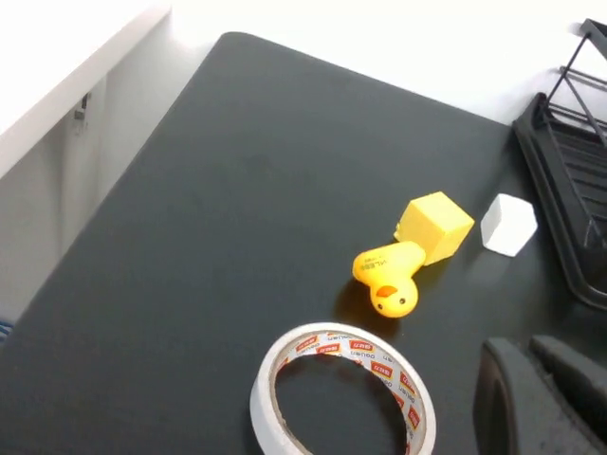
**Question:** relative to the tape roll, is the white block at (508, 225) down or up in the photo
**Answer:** up

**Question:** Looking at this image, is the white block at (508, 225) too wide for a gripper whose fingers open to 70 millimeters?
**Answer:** No

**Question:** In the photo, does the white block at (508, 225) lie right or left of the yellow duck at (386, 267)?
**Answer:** right

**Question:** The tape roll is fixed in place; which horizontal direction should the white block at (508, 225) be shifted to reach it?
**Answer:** left

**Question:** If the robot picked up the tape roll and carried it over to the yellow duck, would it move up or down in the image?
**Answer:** up

